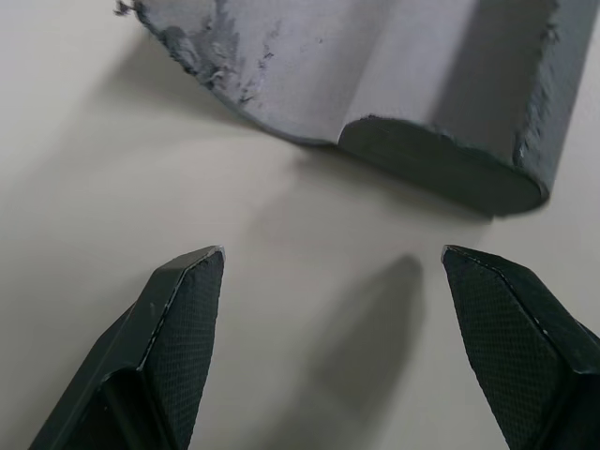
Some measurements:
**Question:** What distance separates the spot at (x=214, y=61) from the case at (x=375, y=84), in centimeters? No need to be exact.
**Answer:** Approximately 5 cm.

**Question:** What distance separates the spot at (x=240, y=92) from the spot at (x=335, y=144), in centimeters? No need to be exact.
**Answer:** Approximately 3 cm.

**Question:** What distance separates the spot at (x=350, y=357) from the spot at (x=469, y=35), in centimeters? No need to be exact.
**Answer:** Approximately 10 cm.

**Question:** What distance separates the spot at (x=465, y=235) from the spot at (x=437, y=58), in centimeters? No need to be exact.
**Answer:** Approximately 6 cm.

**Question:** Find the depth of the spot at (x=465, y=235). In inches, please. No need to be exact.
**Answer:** Roughly 4 in.

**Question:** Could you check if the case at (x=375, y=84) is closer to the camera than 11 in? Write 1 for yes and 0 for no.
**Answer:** 1

